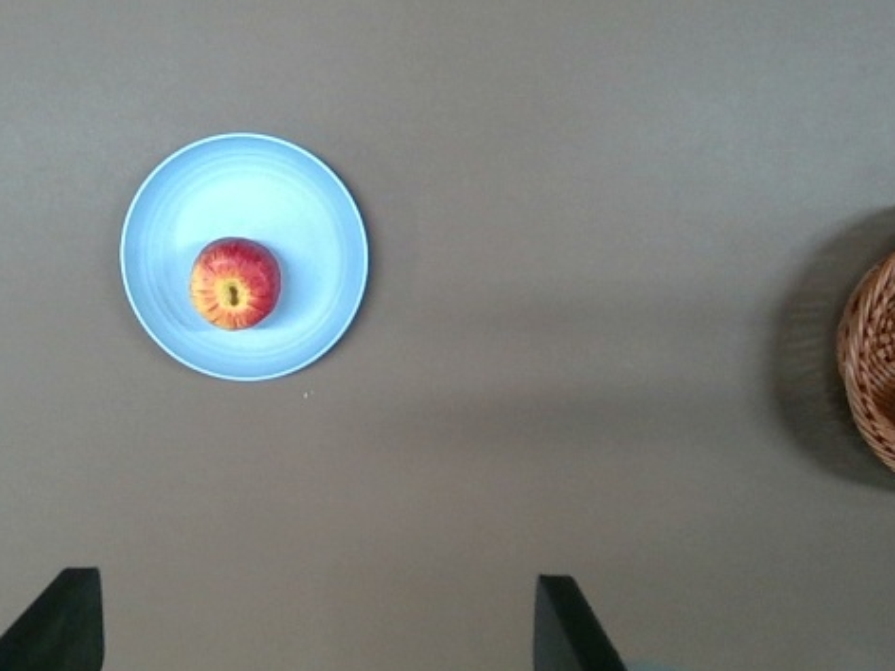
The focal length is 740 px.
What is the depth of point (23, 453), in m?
0.641
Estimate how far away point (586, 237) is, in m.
0.615
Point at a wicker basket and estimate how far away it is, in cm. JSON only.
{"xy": [894, 336], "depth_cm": 61.5}
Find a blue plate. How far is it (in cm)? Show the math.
Pixel: (239, 184)
Edge pixels: (244, 133), (244, 380)
Size in pixels = 380 − 133 = 247 px
True size ≈ 19.9 cm
Distance from the camera = focal length × true size ÷ size in pixels = 740 × 19.9 ÷ 247 = 59.6 cm
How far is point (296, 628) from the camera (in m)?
0.672
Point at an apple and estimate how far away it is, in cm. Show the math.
Pixel: (236, 270)
Edge pixels: (235, 237), (235, 328)
Size in pixels = 328 − 237 = 91 px
True size ≈ 6.9 cm
Distance from the camera = focal length × true size ÷ size in pixels = 740 × 6.9 ÷ 91 = 56.1 cm
